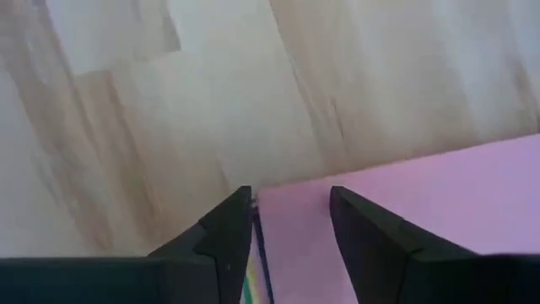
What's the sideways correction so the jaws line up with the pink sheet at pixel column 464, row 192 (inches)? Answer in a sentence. Measured sideways from the fingers, the position of the pink sheet at pixel column 464, row 192 is 3.4in to the right.
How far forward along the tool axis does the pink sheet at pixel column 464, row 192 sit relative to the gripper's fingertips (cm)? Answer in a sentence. The pink sheet at pixel column 464, row 192 lies ahead of the gripper tips, along the gripper axis, by 2.1cm.
